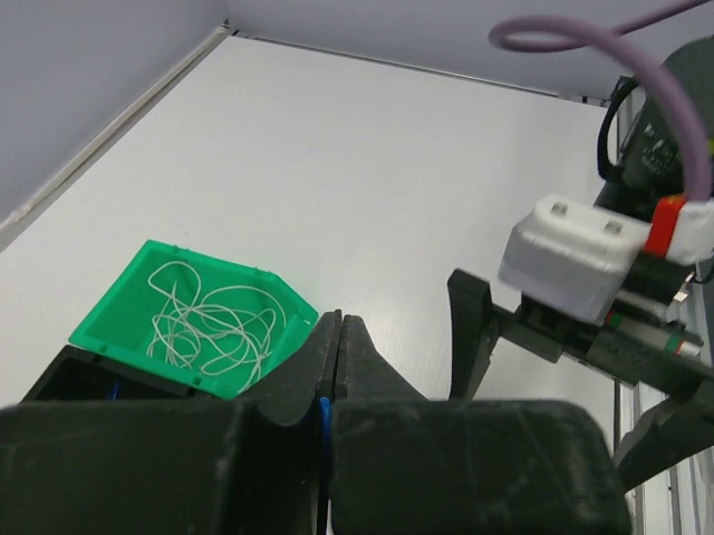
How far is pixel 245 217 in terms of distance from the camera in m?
0.552

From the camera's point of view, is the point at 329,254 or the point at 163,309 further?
the point at 329,254

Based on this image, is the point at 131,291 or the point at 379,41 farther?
the point at 379,41

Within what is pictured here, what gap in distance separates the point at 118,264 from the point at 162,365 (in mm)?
214

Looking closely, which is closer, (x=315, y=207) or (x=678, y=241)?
(x=678, y=241)

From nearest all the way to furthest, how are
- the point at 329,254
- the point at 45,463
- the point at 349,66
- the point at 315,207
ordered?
the point at 45,463, the point at 329,254, the point at 315,207, the point at 349,66

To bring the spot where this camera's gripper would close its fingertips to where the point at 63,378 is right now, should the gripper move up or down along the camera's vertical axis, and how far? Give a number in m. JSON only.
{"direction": "down", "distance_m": 0.069}

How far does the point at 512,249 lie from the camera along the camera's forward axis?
0.543 ft

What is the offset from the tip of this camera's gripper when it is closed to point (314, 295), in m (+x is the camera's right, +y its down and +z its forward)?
(-0.045, 0.008, 0.334)

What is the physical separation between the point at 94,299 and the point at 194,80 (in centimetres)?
43.5

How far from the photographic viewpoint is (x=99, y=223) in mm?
544

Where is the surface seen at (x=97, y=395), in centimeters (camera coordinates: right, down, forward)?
(-22.8, 10.6, 37.6)

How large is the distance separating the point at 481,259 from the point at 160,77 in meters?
0.620

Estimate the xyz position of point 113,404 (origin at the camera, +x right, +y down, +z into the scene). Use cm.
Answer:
(-1.9, 1.0, 3.4)

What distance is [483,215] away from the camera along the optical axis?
557 millimetres

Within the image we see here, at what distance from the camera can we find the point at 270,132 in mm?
653

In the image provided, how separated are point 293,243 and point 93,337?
0.768 feet

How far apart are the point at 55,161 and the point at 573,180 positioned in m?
0.719

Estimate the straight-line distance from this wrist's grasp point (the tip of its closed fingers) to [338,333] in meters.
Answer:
0.030

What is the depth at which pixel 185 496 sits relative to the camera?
2.9cm

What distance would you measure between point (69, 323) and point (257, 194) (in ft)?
0.859

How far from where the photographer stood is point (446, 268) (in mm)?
509

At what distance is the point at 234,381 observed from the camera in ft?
1.366

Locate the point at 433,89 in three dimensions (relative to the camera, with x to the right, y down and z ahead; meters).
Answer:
(0.122, -0.306, 0.723)

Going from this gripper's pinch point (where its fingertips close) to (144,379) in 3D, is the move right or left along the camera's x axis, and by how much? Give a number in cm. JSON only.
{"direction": "left", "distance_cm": 16.5}

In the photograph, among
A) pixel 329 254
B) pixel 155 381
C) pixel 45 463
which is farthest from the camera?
pixel 329 254

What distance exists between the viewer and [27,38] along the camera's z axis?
20.47 inches
